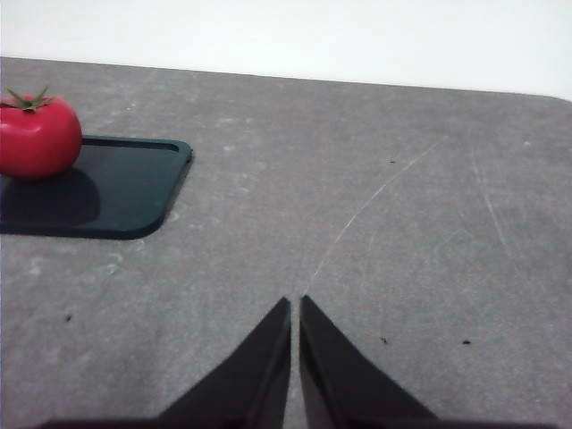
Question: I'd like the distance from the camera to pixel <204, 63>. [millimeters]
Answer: 675mm

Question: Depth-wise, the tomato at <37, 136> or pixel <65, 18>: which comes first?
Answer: The tomato at <37, 136>

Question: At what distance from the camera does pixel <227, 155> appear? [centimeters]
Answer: 44.5cm

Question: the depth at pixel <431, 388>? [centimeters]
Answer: 22.8cm

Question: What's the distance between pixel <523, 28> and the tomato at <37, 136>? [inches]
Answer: 27.0in

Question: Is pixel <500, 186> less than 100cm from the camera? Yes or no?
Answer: Yes

